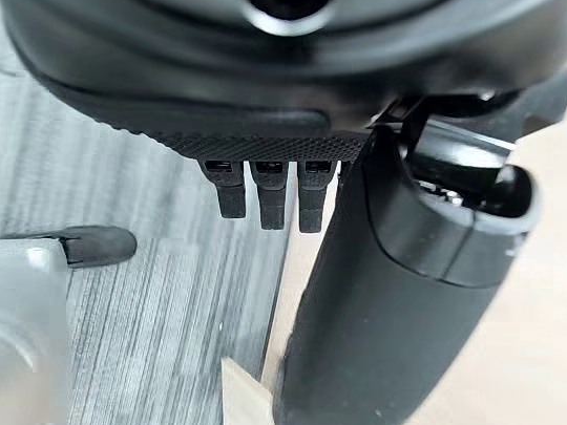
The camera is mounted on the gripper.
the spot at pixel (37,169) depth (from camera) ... 19.5 in
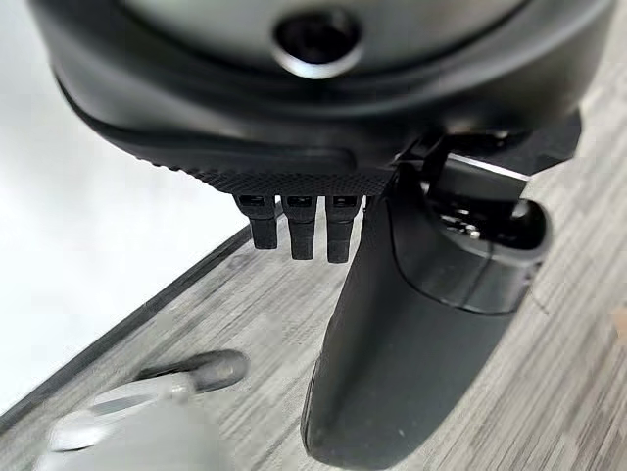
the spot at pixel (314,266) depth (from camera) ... 24.1 in
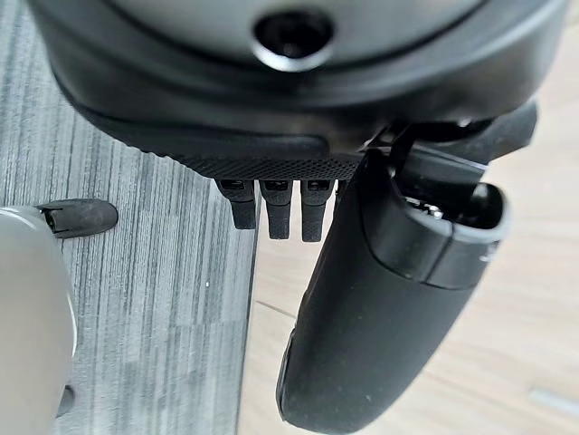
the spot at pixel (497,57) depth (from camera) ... 1.6 in
